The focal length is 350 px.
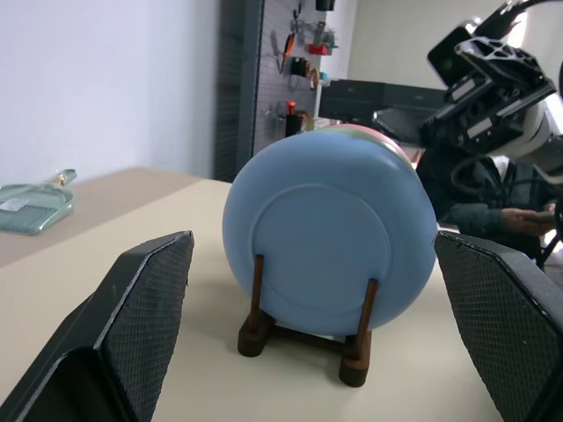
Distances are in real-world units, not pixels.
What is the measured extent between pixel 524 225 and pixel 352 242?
39.06 inches

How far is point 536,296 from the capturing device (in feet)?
0.21

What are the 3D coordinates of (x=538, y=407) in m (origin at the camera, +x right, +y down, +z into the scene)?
(0.047, 0.035, 0.063)

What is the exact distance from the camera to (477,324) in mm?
80

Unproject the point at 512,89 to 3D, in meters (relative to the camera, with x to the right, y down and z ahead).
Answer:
(0.149, -0.081, 0.221)

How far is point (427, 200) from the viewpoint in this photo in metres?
0.26

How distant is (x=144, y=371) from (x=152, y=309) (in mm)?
12

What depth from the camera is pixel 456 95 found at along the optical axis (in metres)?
0.26

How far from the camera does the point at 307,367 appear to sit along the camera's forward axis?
309 millimetres

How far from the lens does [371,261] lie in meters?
0.27

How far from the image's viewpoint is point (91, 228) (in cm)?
53.6

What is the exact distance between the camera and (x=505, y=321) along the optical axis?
0.07 metres

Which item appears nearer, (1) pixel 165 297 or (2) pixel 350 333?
(1) pixel 165 297

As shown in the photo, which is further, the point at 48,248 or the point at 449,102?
the point at 48,248

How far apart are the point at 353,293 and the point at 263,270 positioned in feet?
0.25

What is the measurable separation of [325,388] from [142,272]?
0.26 meters

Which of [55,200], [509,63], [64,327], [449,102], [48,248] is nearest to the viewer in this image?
[64,327]

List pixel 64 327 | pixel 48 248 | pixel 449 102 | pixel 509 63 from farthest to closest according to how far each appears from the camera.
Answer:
pixel 48 248, pixel 449 102, pixel 509 63, pixel 64 327

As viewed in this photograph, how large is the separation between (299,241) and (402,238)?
0.257 feet

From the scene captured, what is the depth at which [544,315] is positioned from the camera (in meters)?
0.06

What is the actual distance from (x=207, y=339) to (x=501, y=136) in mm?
302

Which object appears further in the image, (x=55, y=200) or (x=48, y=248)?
(x=55, y=200)

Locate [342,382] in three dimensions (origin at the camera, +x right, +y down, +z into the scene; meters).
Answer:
(0.052, 0.144, 0.295)
